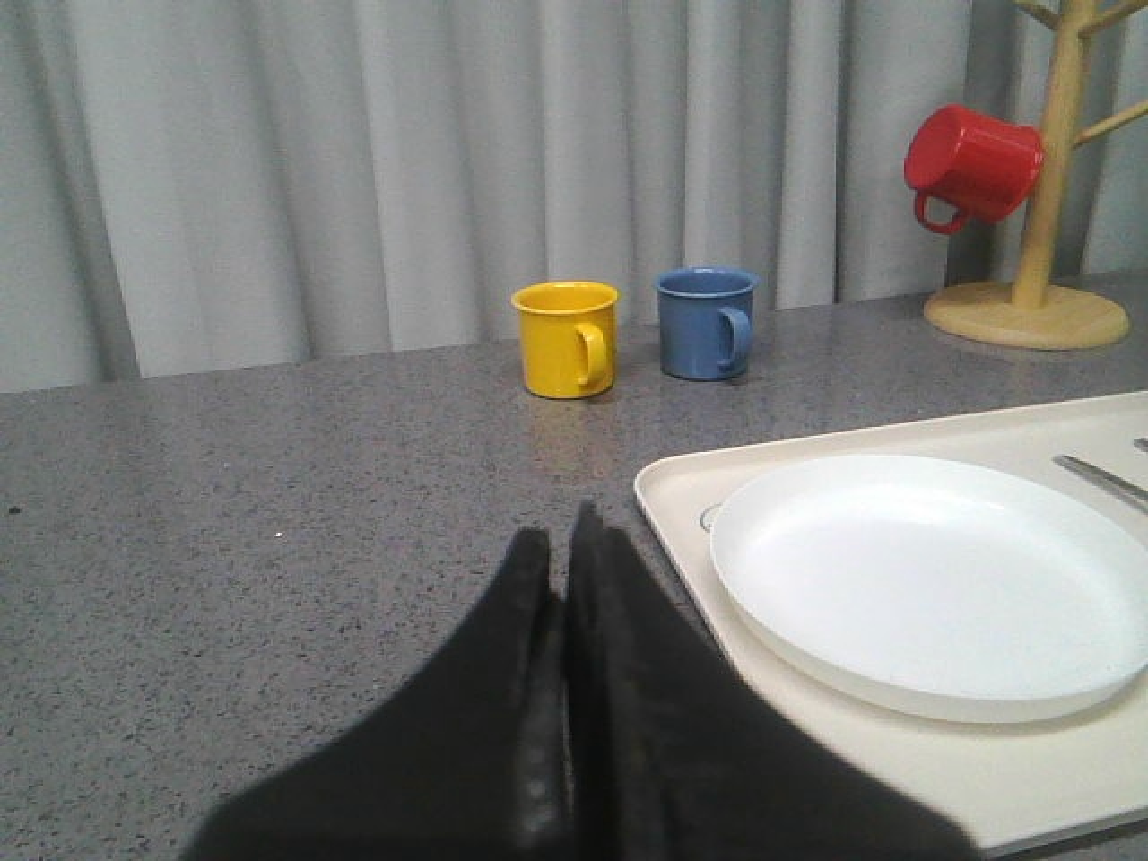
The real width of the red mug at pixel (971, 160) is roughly 3.9 inches.
